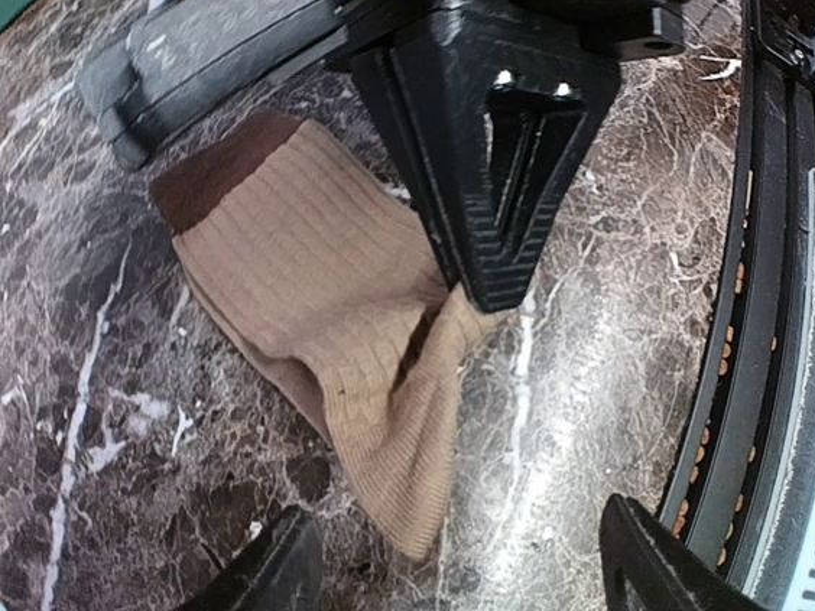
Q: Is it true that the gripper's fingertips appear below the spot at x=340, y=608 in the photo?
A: No.
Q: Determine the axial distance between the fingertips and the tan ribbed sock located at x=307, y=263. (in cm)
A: The tan ribbed sock located at x=307, y=263 is 10.3 cm ahead.
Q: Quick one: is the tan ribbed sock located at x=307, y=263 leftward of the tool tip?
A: Yes
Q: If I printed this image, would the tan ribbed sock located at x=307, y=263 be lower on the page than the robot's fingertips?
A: No.
